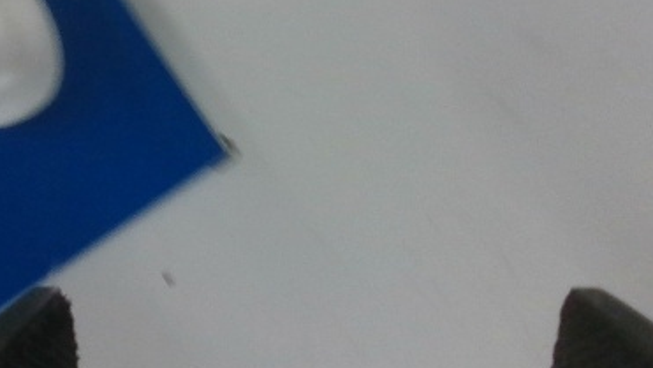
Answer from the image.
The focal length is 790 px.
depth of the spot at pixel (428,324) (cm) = 30.0
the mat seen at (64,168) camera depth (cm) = 26.7
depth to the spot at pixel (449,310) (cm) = 30.2
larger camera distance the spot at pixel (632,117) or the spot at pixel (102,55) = spot at pixel (632,117)
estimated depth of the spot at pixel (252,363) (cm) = 28.3
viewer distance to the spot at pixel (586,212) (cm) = 31.7
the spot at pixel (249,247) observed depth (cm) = 28.4
